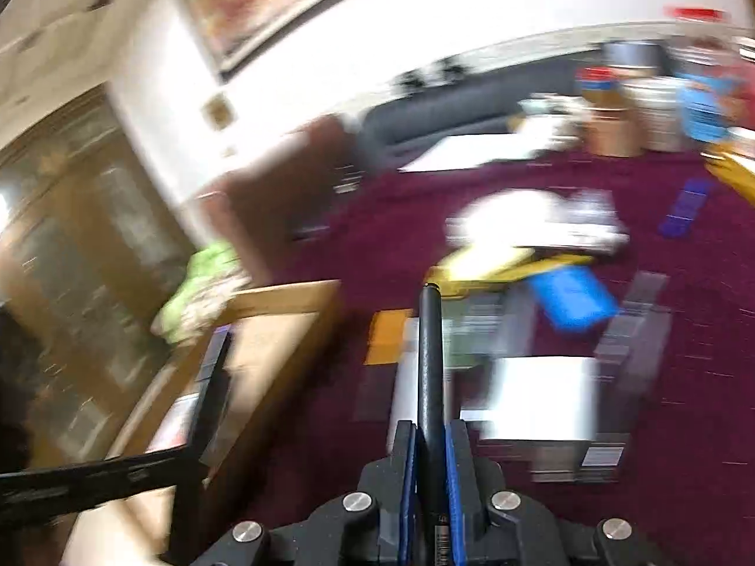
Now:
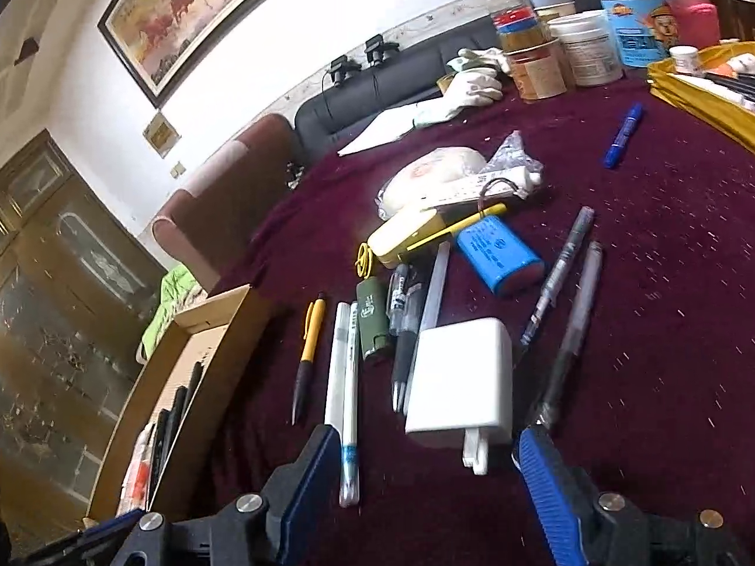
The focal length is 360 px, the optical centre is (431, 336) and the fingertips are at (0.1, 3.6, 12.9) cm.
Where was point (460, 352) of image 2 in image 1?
[545, 382]
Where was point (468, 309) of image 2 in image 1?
[538, 344]
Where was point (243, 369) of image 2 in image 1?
[306, 362]
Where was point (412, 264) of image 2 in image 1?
[483, 294]
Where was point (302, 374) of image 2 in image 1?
[366, 377]
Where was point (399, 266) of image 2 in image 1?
[472, 293]
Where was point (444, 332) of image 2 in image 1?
[531, 363]
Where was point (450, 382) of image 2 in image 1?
[534, 406]
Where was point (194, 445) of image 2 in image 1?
[255, 431]
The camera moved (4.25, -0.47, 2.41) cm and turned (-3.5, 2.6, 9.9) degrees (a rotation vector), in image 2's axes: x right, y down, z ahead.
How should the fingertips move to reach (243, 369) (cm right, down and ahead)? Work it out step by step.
In image 1: (306, 362)
Lens distortion: too large to triangulate
Depth ≈ 29.0 cm
Right of the camera ≈ -16.7 cm
Down from the camera ≈ 3.0 cm
Offset = (right, down, depth) − fingertips = (-16.7, 3.0, 29.0) − (0.1, 3.6, 12.9) = (-16.8, -0.6, 16.1) cm
Between the fingers? no
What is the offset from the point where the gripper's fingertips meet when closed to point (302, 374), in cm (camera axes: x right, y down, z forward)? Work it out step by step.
In image 1: (366, 377)
Lens distortion: too large to triangulate
Depth ≈ 24.8 cm
Right of the camera ≈ -9.3 cm
Down from the camera ≈ 2.8 cm
Offset = (right, down, depth) − fingertips = (-9.3, 2.8, 24.8) − (0.1, 3.6, 12.9) = (-9.4, -0.8, 11.9) cm
Between the fingers? no
